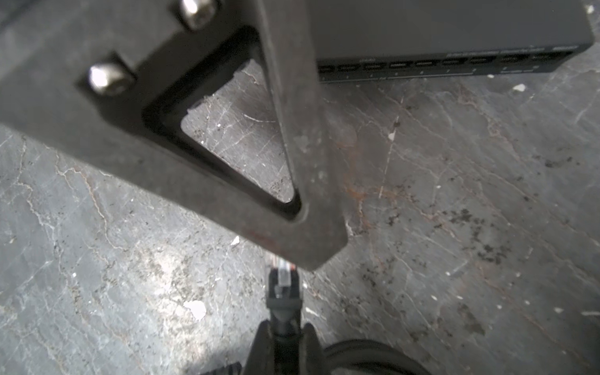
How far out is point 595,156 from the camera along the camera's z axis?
145 mm

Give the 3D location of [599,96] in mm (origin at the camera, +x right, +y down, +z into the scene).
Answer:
(165, -48, 154)

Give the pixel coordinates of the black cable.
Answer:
(397,360)

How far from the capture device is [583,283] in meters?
0.13

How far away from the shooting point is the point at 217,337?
0.14 m

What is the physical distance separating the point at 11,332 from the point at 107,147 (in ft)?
0.58

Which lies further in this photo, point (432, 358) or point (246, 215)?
point (432, 358)

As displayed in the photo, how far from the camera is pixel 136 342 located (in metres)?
0.14

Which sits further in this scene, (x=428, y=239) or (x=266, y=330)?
(x=428, y=239)

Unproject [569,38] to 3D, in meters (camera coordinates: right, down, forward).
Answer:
(0.134, -0.070, 0.137)

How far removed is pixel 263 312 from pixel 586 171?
7.14 inches

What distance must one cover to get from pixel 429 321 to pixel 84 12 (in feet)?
0.52

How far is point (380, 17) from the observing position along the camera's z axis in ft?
0.49

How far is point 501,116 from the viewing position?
0.510ft

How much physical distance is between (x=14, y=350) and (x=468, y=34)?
29.7 cm

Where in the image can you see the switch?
(439, 7)

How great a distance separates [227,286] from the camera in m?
0.14

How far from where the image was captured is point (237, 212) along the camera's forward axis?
0.224 ft

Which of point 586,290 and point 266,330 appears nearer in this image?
point 266,330
